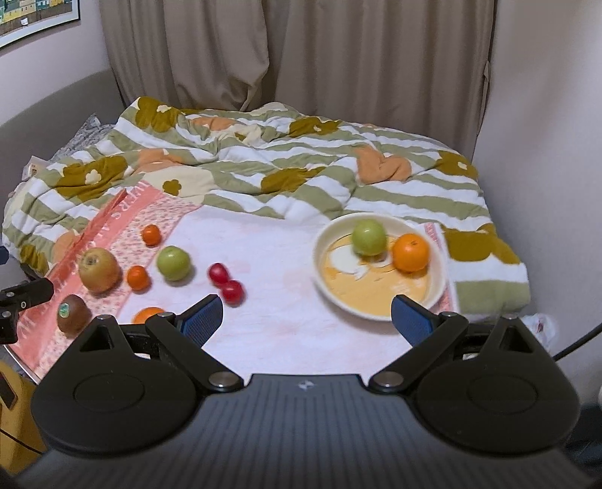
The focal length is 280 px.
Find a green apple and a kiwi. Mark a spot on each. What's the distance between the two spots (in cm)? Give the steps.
Green apple: at (368, 237), depth ≈ 39.7 cm
Kiwi: at (73, 314), depth ≈ 28.5 cm
Difference across the image ≈ 43.6 cm
Depth difference = 39.7 − 28.5 = 11.2 cm
Straight-line distance = √(difference across the image² + depth difference²) = √(43.6² + 11.2²) = 45.0 cm
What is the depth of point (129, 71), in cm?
126.7
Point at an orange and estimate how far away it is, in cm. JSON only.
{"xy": [410, 253], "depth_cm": 37.5}
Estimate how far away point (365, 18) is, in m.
1.021
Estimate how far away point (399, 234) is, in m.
0.445
